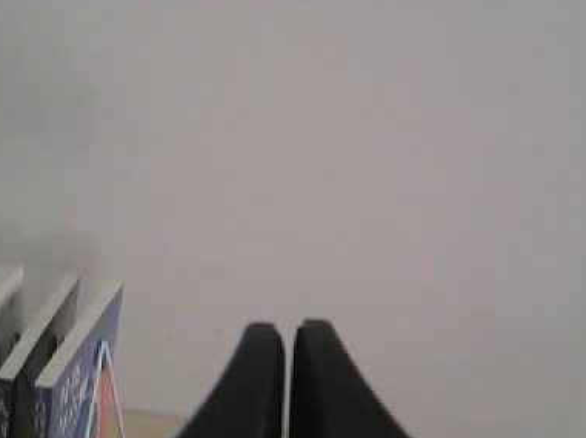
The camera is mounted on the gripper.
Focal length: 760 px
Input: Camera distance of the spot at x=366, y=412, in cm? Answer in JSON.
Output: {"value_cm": 9.1}
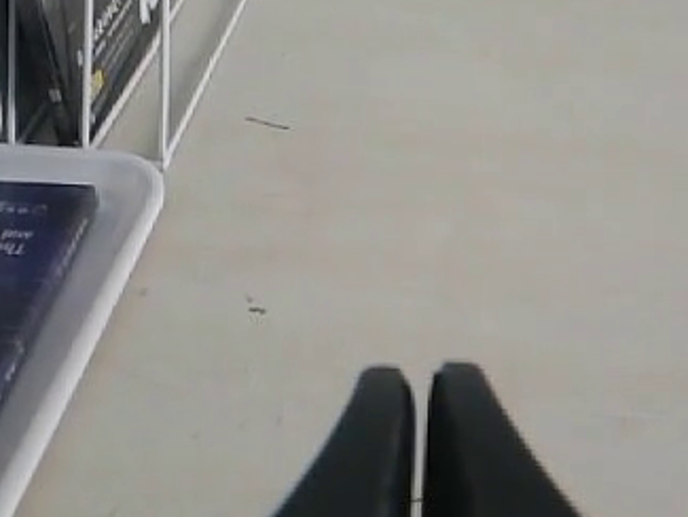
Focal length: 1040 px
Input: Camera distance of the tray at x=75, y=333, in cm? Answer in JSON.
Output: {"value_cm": 38.1}
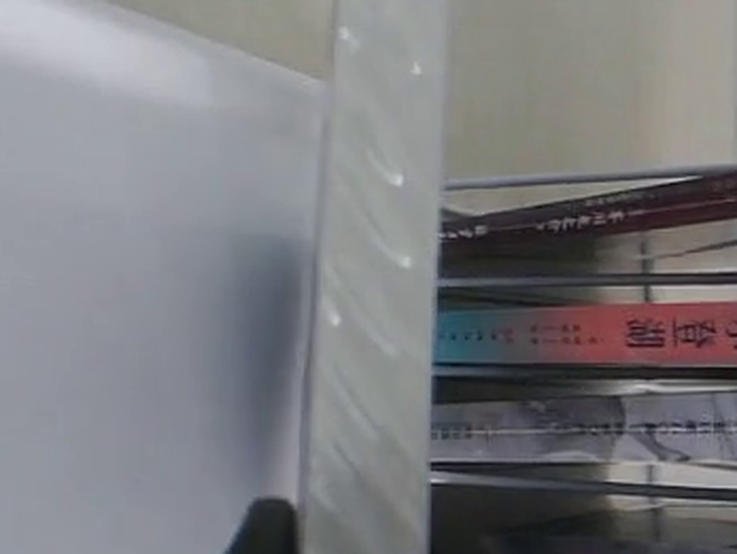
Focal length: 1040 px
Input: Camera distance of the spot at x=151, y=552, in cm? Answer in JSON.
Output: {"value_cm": 27.7}
